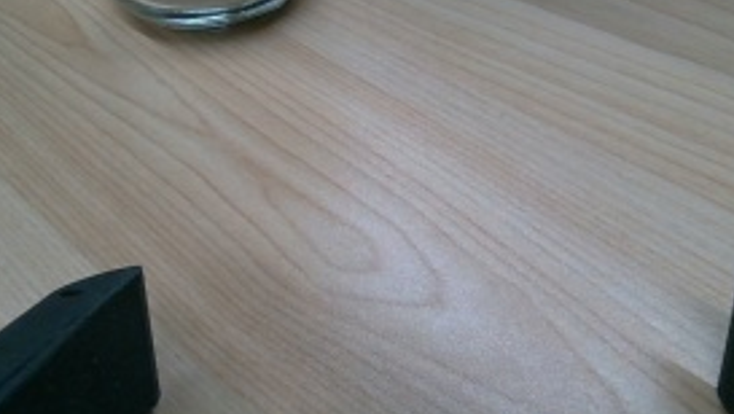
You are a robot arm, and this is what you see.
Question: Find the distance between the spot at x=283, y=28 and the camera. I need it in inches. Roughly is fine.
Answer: 4 inches

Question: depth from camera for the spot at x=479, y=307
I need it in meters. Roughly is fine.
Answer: 0.06 meters

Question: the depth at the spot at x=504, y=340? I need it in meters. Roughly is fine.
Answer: 0.06 meters

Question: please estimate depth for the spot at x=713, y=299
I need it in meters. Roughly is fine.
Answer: 0.06 meters

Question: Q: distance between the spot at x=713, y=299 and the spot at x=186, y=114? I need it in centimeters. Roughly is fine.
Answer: 7 centimeters

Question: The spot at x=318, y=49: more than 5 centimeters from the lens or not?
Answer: Yes

